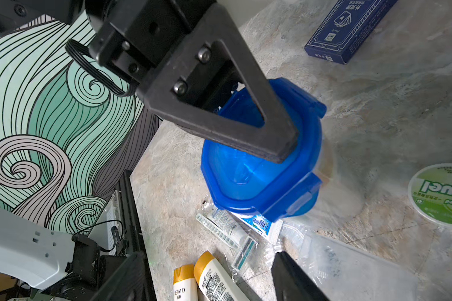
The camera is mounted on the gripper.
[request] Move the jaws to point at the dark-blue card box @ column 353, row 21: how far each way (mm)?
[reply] 183 millimeters to the right and 107 millimeters up.
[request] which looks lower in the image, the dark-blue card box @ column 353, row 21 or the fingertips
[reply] The fingertips.
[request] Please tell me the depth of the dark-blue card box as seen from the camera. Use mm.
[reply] 251 millimeters.
